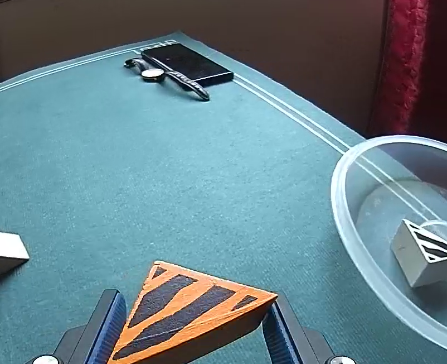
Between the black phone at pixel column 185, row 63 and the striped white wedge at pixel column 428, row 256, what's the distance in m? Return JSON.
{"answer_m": 0.407}
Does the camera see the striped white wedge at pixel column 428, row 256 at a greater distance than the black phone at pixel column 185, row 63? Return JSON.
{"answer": false}
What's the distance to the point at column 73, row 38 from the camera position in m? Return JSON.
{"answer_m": 0.747}
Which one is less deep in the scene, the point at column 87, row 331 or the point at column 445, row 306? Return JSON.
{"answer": "point at column 87, row 331"}
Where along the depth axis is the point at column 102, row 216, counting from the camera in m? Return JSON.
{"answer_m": 0.259}
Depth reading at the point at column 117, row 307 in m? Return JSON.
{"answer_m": 0.100}
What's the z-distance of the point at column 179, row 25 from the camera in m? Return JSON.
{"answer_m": 0.730}
